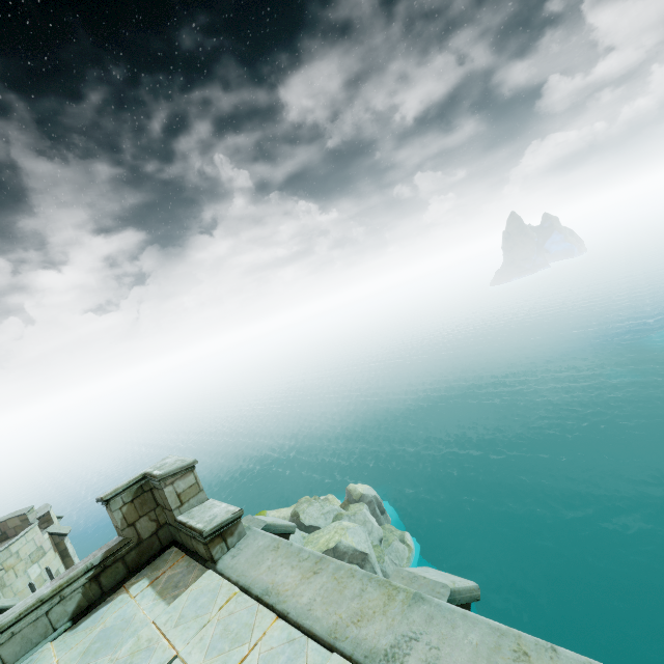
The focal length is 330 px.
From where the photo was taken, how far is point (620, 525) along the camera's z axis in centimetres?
4025

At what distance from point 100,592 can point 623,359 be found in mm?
79240

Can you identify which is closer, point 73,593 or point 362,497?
point 73,593

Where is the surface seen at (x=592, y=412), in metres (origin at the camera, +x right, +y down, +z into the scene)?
(40.82, 12.58, 51.94)

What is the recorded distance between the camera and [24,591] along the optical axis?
1745 centimetres

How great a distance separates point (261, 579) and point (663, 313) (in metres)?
109

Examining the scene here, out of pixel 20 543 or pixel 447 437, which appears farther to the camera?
pixel 447 437

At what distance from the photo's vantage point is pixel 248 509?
61188mm

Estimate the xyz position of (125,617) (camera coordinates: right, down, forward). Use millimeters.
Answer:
(-2837, 3918, 4551)

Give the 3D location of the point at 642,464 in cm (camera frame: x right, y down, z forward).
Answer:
(4083, 1738, 4362)

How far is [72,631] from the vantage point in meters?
4.69

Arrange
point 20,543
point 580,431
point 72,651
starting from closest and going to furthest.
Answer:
point 72,651
point 20,543
point 580,431

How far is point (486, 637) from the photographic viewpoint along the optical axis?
2729mm

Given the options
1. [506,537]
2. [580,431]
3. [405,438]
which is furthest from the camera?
[405,438]

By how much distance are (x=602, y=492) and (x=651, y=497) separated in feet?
15.8

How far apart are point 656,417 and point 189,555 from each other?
6341cm

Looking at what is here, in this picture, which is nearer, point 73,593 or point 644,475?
point 73,593

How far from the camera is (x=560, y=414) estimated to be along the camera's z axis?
178ft

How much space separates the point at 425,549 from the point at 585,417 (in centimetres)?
3407

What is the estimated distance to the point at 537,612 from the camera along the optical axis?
31.3 m

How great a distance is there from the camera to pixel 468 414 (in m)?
71.1

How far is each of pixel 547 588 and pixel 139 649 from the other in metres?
44.3

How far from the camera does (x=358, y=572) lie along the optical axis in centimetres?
382
